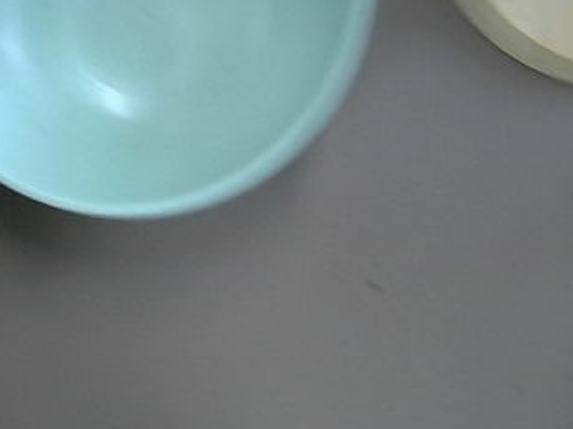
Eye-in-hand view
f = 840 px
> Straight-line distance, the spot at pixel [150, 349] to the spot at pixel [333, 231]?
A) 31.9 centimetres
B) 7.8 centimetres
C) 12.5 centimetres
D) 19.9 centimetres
B) 7.8 centimetres
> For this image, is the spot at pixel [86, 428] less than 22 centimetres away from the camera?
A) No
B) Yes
A) No
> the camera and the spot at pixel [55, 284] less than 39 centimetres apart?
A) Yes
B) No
A) Yes
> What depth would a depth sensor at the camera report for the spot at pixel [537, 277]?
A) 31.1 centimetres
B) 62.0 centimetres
A) 31.1 centimetres
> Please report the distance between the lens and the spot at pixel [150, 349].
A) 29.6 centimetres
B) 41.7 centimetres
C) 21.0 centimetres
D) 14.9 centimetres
A) 29.6 centimetres
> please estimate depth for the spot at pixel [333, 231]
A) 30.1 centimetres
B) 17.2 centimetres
A) 30.1 centimetres
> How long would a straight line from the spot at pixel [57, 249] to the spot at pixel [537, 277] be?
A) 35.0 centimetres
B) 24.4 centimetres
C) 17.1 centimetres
C) 17.1 centimetres
